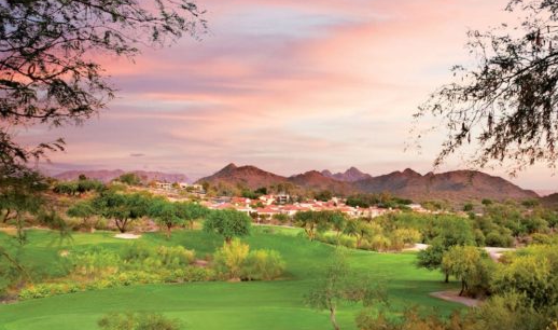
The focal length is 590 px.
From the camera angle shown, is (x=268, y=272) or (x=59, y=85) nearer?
(x=59, y=85)

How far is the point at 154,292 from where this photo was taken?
49021 millimetres

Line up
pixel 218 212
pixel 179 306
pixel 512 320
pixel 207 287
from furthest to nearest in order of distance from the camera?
pixel 218 212 → pixel 207 287 → pixel 179 306 → pixel 512 320

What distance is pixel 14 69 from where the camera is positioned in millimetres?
10262

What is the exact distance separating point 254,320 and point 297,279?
26.0 meters

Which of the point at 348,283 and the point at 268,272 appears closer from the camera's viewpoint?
the point at 348,283

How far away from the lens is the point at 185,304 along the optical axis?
44553mm

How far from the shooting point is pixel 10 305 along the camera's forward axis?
4094cm

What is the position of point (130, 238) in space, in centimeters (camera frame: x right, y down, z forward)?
(-1922, 956, 7652)

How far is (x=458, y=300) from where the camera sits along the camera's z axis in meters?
46.4

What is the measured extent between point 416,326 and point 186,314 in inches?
741

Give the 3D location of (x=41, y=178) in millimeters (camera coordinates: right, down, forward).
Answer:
(-4317, 243, 10708)

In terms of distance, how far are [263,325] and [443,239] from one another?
26867mm

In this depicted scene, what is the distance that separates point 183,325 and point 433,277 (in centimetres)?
3565

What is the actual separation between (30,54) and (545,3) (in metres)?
10.1

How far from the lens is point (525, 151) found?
12493 millimetres

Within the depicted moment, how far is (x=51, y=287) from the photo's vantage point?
48.2 m

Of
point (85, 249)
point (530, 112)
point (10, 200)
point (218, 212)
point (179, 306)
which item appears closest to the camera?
point (10, 200)

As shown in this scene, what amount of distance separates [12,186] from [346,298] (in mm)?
20835

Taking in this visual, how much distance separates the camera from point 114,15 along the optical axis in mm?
9946

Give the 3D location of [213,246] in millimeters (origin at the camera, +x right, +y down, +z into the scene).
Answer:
(-8640, 10778, 78144)

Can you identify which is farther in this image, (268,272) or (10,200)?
(268,272)

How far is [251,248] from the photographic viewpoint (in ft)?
250
